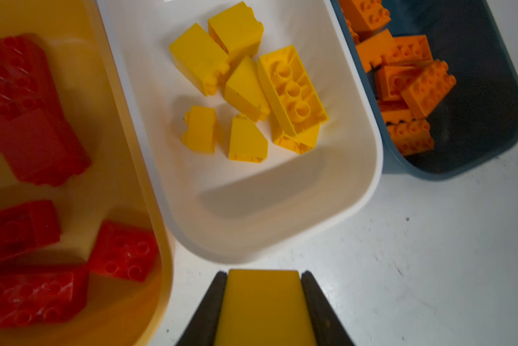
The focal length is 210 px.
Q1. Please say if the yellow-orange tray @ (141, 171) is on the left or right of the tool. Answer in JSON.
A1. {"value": "left"}

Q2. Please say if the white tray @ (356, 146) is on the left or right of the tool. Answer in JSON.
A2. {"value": "right"}

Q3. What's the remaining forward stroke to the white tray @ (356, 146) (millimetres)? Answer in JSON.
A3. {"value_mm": 99}

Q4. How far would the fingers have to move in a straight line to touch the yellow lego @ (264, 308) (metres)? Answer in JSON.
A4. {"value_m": 0.019}

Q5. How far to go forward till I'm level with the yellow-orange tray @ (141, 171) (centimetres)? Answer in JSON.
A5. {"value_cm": 4.7}

